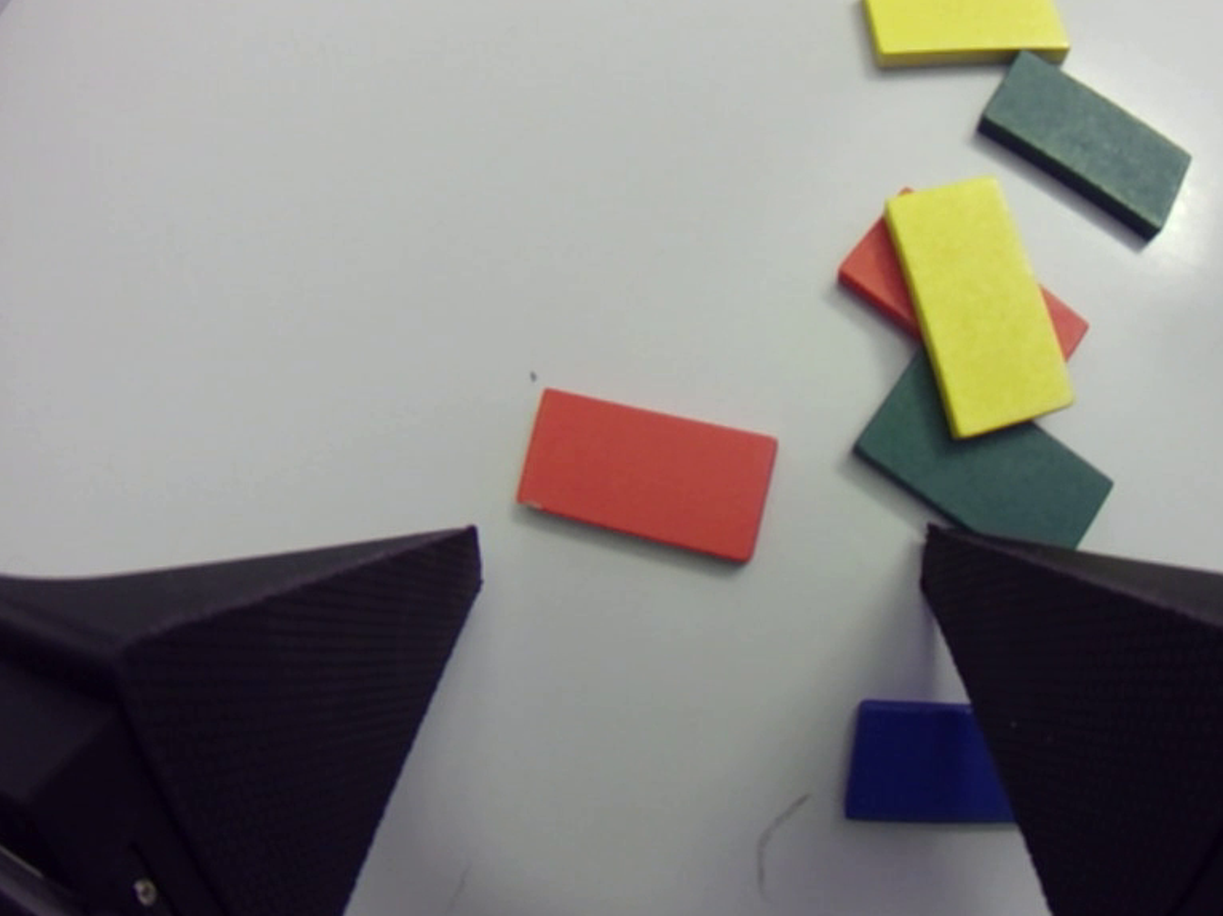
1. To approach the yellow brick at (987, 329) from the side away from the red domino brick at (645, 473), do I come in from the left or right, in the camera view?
Right.
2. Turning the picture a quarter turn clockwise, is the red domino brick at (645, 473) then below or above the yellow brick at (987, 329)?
Above.
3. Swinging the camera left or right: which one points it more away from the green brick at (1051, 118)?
Left.
